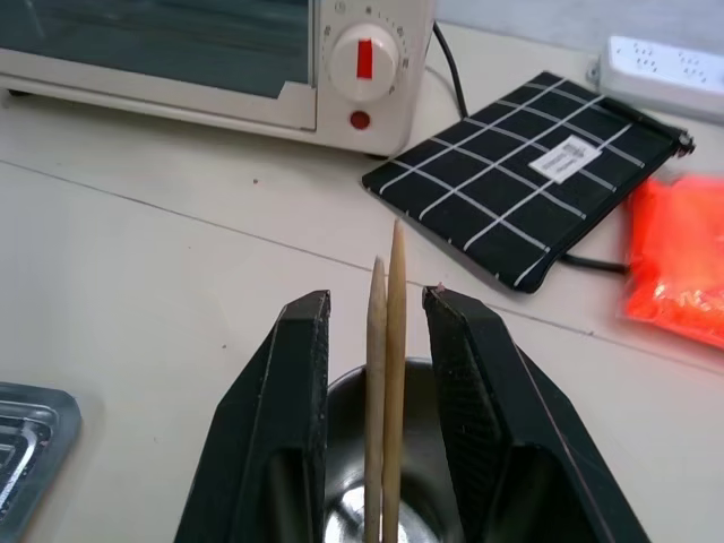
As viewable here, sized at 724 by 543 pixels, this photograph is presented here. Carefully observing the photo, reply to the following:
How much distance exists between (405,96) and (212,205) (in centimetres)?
14.1

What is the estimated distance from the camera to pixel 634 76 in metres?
0.434

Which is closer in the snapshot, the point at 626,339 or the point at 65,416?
the point at 65,416

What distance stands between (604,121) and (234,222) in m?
0.303

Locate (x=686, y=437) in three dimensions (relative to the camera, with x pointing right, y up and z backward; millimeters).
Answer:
(154, -77, -206)

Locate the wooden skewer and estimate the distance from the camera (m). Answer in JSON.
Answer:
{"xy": [395, 375], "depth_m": 0.094}

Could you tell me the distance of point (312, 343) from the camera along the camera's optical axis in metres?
0.074

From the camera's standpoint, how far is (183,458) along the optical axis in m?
0.185

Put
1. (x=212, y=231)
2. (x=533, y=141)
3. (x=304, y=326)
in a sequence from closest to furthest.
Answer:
(x=304, y=326)
(x=212, y=231)
(x=533, y=141)

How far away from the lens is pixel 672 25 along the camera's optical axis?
502 mm

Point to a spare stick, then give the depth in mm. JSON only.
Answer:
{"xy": [375, 390], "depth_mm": 96}

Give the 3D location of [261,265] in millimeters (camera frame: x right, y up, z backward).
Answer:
(-54, 4, -261)

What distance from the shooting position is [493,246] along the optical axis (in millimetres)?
263

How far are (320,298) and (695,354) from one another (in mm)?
241

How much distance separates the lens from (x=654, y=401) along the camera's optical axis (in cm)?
21.7

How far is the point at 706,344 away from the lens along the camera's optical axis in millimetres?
242

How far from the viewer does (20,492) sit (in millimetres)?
165

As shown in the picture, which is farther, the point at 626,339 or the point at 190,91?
the point at 190,91

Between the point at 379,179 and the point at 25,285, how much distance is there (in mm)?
218
